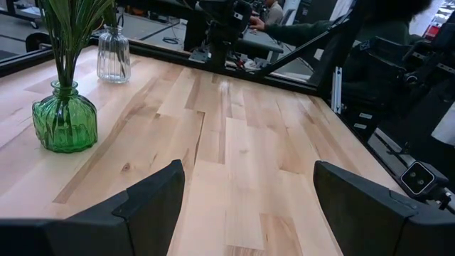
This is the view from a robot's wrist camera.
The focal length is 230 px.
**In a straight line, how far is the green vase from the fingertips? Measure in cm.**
27.4 centimetres

